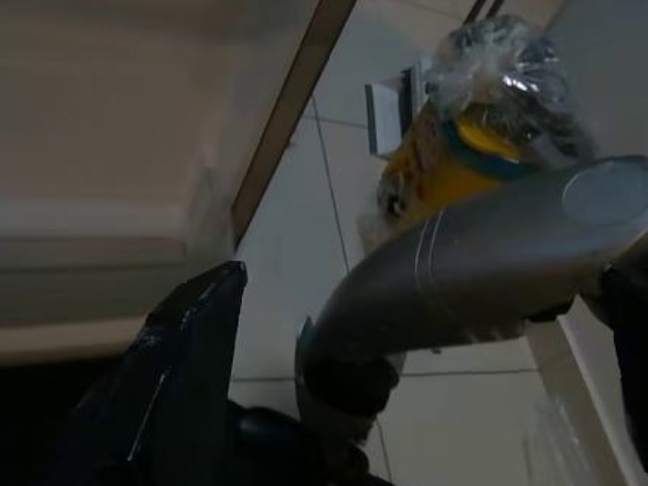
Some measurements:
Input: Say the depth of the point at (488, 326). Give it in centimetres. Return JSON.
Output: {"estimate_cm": 40.0}
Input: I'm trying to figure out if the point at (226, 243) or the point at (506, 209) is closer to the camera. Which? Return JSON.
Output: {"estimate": "point at (506, 209)"}
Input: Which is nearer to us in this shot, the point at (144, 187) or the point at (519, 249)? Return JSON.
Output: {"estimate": "point at (519, 249)"}
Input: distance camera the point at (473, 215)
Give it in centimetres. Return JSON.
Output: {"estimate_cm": 39.1}
